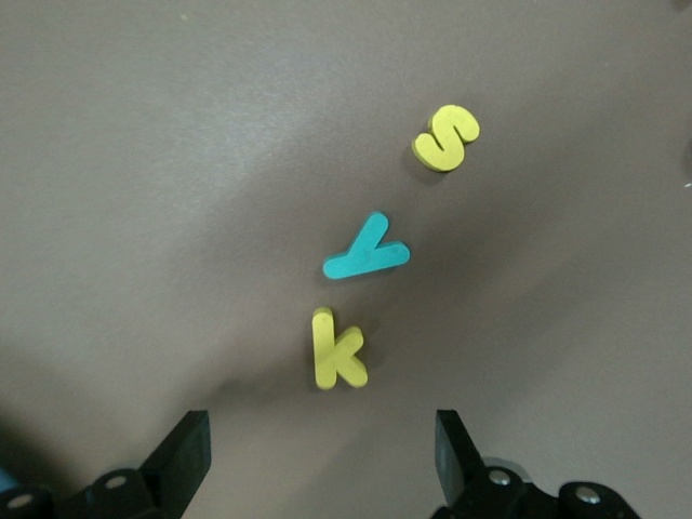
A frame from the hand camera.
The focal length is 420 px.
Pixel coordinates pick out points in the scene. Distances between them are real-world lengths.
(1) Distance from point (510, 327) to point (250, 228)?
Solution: 119 millimeters
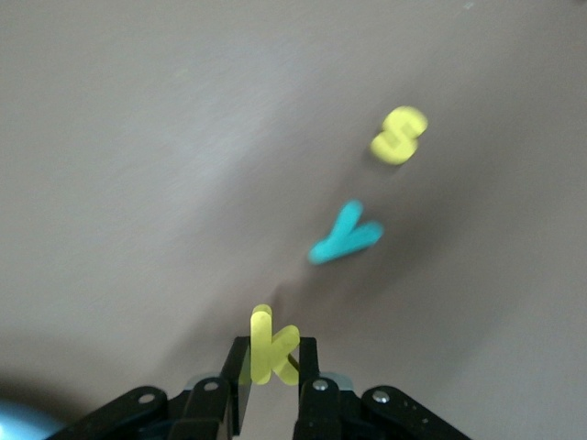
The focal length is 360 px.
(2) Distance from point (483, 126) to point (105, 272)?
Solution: 203 millimeters
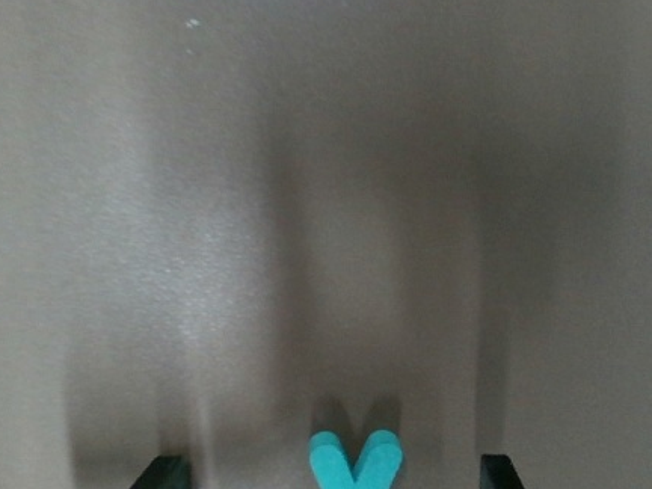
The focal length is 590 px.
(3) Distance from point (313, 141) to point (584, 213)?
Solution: 72 millimeters
